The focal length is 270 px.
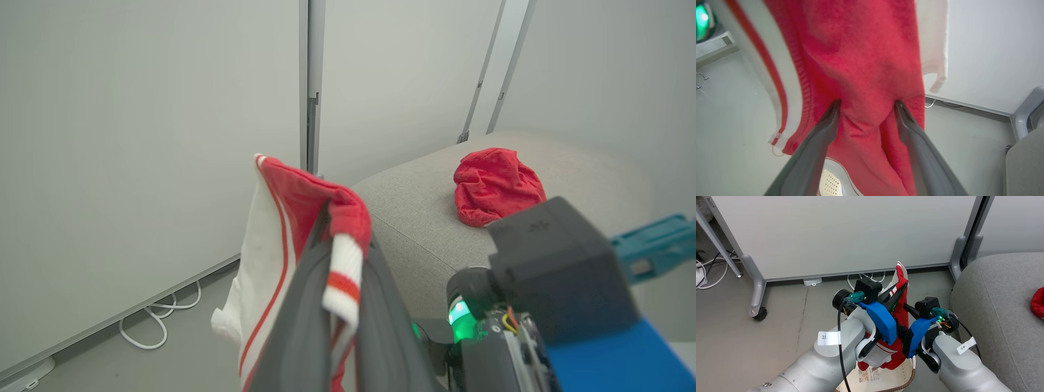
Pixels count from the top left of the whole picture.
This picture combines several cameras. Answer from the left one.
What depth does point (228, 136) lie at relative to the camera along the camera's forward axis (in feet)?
1.981

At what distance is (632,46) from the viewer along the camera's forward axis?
3.024 ft

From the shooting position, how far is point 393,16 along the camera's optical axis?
0.796m

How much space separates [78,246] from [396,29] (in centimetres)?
96.5

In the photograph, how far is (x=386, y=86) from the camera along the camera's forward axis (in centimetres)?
91.2

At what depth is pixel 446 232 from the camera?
1.550 feet

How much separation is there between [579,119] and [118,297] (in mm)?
1709

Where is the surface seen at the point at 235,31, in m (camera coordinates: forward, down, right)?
(0.528, -0.319, -0.230)

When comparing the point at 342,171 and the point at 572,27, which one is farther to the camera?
the point at 572,27

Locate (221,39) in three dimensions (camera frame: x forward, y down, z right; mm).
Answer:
(515, -298, -253)

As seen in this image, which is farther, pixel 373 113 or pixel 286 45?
pixel 373 113

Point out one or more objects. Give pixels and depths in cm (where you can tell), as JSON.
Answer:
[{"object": "plain red garment", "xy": [497, 184], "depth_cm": 45.7}, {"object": "seat", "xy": [413, 217], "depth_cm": 51.2}, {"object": "striped garment", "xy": [294, 202]}]

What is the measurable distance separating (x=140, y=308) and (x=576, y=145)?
1482mm

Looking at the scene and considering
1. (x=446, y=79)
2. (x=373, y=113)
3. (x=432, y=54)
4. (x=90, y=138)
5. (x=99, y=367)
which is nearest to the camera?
(x=90, y=138)

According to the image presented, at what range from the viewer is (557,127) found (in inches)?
47.16

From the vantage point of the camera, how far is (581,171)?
2.420ft

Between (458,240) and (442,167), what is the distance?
0.938 feet

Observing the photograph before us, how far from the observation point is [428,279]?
44.2 centimetres
